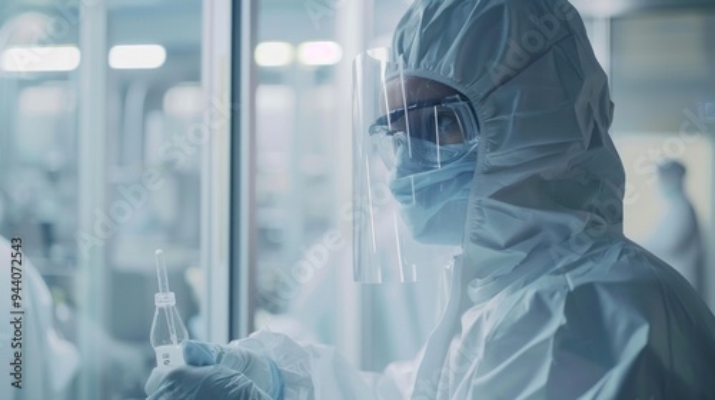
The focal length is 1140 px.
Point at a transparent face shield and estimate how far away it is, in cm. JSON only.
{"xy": [408, 169], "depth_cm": 118.5}
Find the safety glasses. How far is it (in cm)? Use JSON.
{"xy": [426, 133], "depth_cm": 117.2}
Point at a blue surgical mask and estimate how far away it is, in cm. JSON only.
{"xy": [432, 193], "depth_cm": 117.6}
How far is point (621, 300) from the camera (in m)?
1.032
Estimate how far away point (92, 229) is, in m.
1.655
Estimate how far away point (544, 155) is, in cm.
111.8
